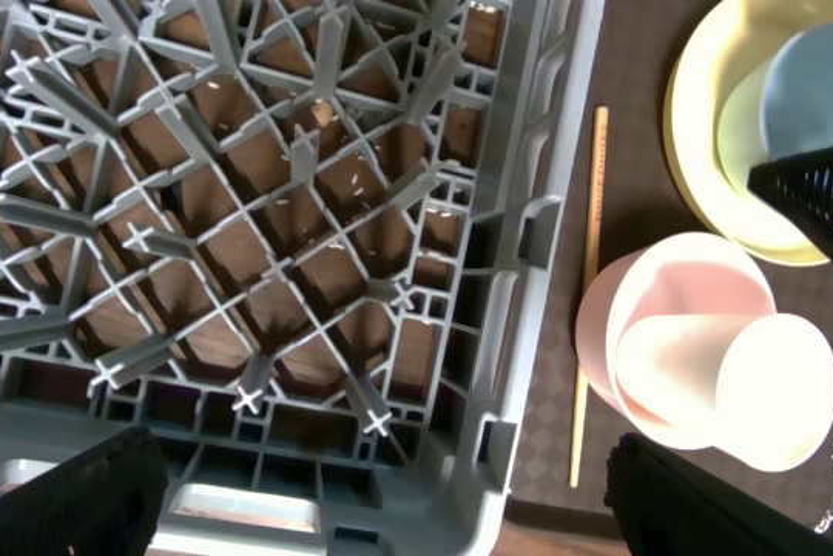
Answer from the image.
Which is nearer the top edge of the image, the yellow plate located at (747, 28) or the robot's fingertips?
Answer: The yellow plate located at (747, 28) is closer to the top edge than the robot's fingertips.
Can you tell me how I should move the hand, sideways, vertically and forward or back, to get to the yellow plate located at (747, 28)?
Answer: The hand-frame displacement from the fingertips to the yellow plate is 23.8 centimeters right, 7.6 centimeters up and 29.7 centimeters forward.
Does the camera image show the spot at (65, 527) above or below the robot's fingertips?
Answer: The spot at (65, 527) appears below the robot's fingertips in the camera image.
